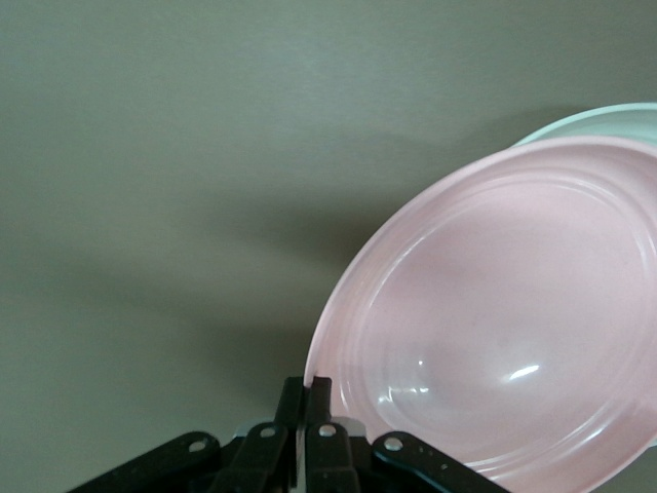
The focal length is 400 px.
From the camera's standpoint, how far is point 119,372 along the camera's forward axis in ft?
0.894

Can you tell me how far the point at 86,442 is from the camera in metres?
0.288

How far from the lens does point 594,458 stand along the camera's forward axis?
19.9 centimetres

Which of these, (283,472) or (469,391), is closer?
(283,472)

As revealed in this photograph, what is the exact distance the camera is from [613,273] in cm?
17.9

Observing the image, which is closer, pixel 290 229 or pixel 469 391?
pixel 469 391

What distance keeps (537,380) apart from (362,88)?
176 mm

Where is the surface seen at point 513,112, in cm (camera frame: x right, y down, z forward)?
(9.9, -7.6, 21.6)

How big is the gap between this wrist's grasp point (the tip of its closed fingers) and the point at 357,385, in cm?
2.5

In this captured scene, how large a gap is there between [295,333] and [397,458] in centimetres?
15.8

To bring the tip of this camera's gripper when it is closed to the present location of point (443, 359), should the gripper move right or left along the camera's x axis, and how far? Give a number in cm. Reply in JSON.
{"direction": "right", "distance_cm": 6.3}

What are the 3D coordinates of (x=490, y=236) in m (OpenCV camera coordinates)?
(0.065, -0.006, 0.163)

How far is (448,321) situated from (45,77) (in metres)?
0.261

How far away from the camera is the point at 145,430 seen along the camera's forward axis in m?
0.282

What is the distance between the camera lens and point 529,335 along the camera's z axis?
0.186 metres

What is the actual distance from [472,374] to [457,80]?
6.03 inches

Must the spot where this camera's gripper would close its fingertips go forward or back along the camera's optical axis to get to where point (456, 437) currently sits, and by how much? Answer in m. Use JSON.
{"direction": "forward", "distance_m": 0.032}

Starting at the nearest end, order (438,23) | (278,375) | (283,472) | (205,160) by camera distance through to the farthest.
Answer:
(283,472) < (438,23) < (205,160) < (278,375)

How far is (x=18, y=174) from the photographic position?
0.803ft

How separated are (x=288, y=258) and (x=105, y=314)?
5.18 inches

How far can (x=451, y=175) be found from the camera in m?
0.146

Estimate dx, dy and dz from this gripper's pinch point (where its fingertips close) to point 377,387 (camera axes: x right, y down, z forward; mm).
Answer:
(31, 0, 17)

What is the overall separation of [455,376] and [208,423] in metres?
0.180

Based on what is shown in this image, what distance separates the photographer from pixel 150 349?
10.50 inches

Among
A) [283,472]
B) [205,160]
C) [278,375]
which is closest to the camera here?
[283,472]

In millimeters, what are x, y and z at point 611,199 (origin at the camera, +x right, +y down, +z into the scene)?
(118, -22, 166)

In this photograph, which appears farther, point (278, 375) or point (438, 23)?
point (278, 375)
